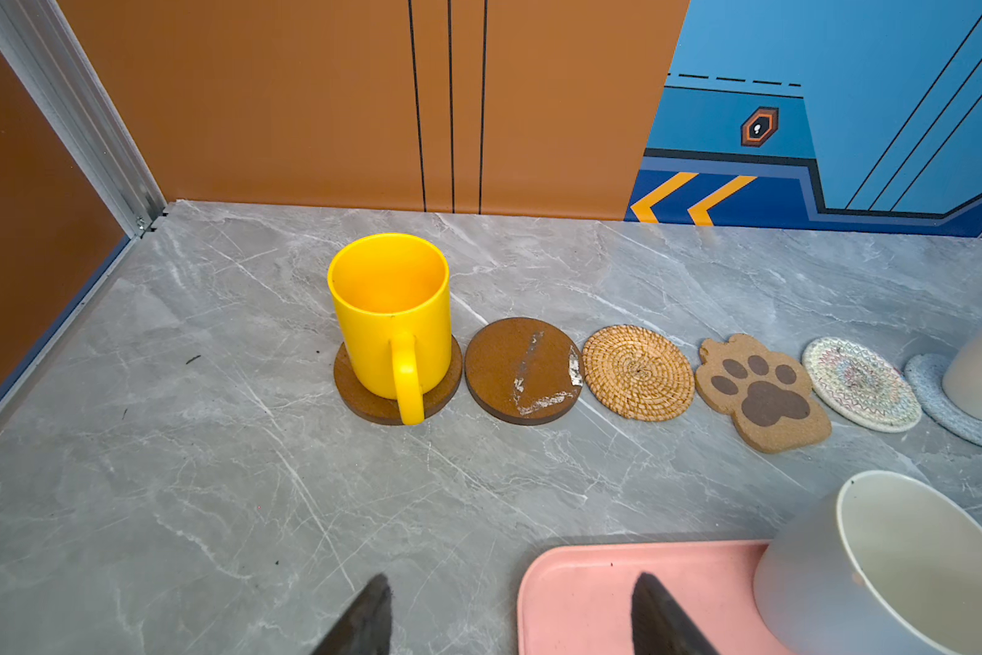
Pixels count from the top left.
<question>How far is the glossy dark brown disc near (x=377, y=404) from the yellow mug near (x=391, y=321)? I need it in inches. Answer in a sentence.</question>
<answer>The 3D distance between the glossy dark brown disc near (x=377, y=404) and the yellow mug near (x=391, y=321) comes to 3.8 inches.</answer>
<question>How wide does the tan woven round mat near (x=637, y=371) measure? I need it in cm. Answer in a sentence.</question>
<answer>The tan woven round mat near (x=637, y=371) has a width of 10.7 centimeters.</answer>
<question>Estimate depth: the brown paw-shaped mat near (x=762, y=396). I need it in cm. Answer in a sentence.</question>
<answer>Seen from the camera, the brown paw-shaped mat near (x=762, y=396) lies at a depth of 38.2 centimeters.</answer>
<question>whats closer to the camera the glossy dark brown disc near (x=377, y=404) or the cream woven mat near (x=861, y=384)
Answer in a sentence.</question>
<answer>Measured from the camera, the closer of the glossy dark brown disc near (x=377, y=404) and the cream woven mat near (x=861, y=384) is the glossy dark brown disc.</answer>
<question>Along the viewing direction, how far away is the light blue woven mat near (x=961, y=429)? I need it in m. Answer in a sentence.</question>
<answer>The light blue woven mat near (x=961, y=429) lies at roughly 0.380 meters from the camera.</answer>
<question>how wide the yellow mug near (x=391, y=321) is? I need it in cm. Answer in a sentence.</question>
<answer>Width-wise, the yellow mug near (x=391, y=321) comes in at 7.3 centimeters.</answer>
